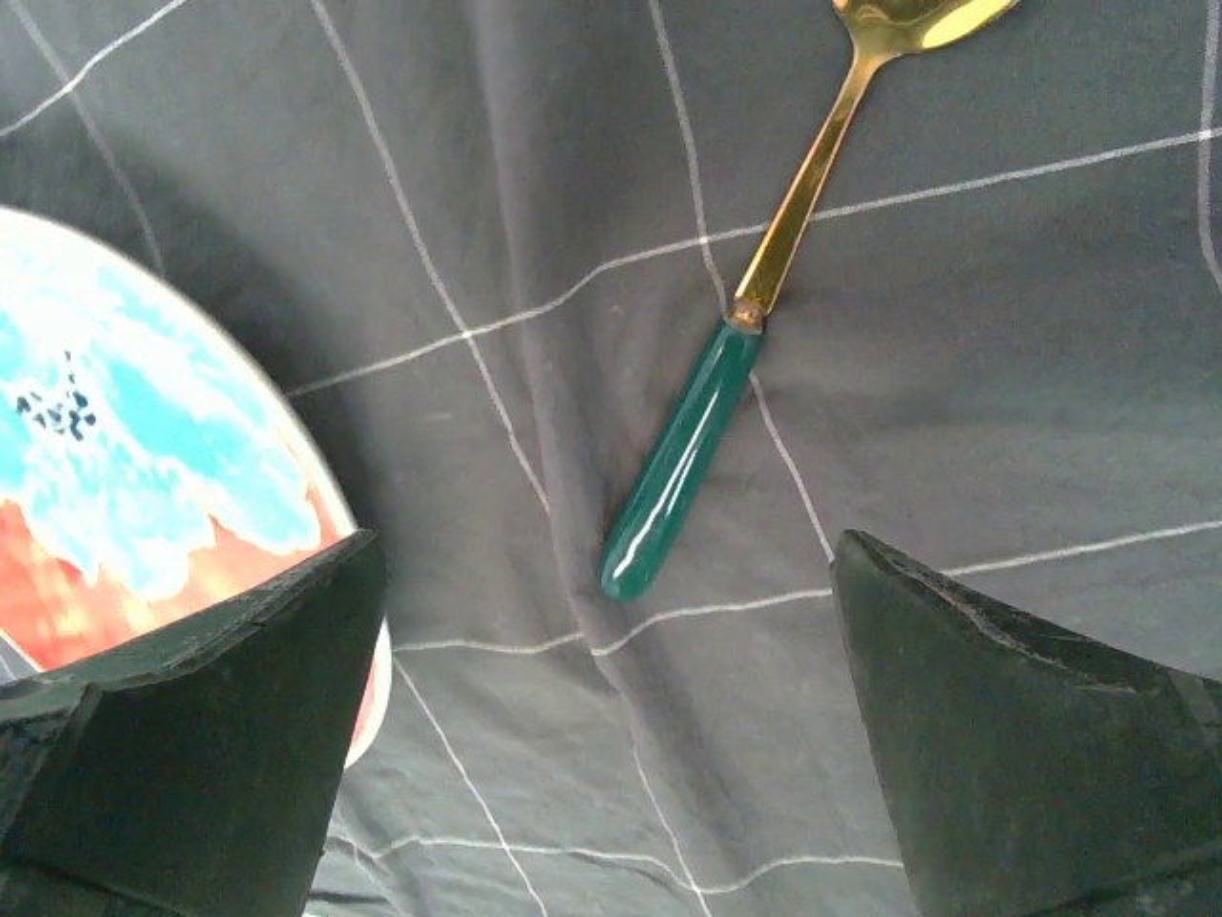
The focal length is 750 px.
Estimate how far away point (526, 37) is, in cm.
15.3
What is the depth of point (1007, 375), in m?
0.15
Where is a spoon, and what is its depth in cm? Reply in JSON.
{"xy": [888, 29], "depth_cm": 13.1}
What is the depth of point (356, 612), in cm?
13.0
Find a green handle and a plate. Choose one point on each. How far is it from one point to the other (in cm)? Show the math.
Green handle: at (634, 553), depth ≈ 19.5 cm
Plate: at (163, 478), depth ≈ 24.9 cm
Gap across the image ≈ 15.8 cm
Depth gap = 24.9 - 19.5 = 5.4 cm
Total distance = √(gap across the image² + depth gap²) = √(15.8² + 5.4²) = 16.7 cm
